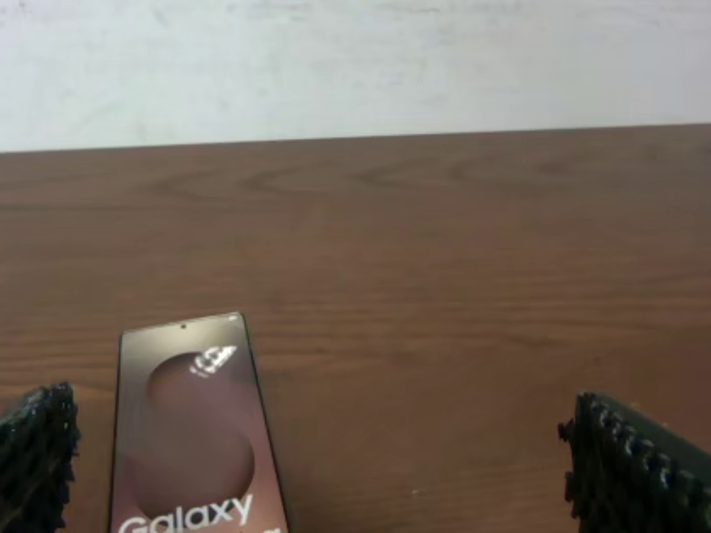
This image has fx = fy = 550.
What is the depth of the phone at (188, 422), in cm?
29.2
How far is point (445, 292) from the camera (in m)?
0.397
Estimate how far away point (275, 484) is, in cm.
25.7
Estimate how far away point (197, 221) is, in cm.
46.4
